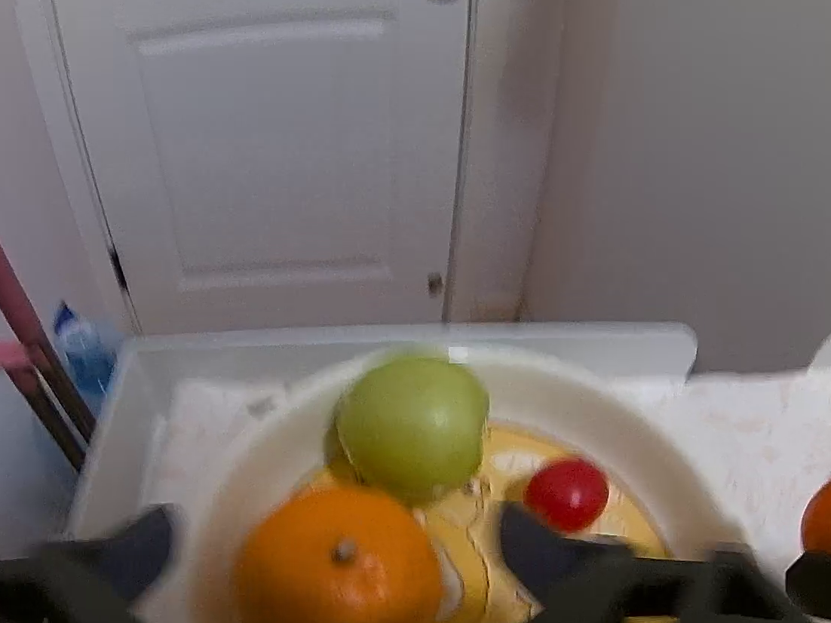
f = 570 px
Is the orange seen at <340, 578>'s pixel column index in the image higher than the red cherry tomato seen at <566, 492>'s? no
Sweeping across the image from its left edge, which of the green fruit seen at <411, 421> or the red cherry tomato seen at <566, 492> would the gripper draw level with first? the green fruit
